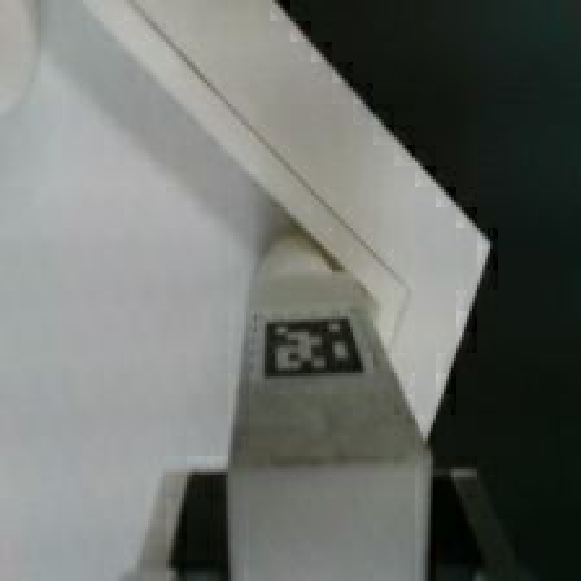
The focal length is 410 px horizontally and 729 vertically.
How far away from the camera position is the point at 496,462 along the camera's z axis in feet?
0.580

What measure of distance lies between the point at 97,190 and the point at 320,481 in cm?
11.6

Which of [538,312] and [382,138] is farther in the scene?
[538,312]

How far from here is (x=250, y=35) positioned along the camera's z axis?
0.384 feet

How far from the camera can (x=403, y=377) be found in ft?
0.445

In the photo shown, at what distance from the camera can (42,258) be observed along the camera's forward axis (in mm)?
145

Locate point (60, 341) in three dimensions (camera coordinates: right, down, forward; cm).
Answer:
(-8.5, 1.1, 14.9)

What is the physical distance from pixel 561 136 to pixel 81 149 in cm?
18.1

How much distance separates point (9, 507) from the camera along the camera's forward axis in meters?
0.154

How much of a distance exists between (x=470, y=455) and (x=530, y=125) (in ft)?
0.259

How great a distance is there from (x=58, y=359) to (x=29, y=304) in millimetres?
14

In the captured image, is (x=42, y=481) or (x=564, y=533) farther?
(x=564, y=533)

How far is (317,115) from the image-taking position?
0.122 metres

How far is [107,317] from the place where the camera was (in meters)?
0.150

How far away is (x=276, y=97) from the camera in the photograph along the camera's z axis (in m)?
0.120

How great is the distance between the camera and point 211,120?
0.392 ft

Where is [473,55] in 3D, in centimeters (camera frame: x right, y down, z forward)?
(6.7, -4.9, 15.5)

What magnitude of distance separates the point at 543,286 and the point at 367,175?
9.3cm

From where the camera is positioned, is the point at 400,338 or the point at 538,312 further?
the point at 538,312

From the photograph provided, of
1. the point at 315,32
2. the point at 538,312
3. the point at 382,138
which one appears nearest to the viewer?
the point at 382,138

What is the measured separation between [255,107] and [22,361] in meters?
0.102

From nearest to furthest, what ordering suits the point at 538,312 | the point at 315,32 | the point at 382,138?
the point at 382,138 < the point at 315,32 < the point at 538,312

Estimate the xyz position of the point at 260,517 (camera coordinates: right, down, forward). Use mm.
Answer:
(-5, 20, 62)
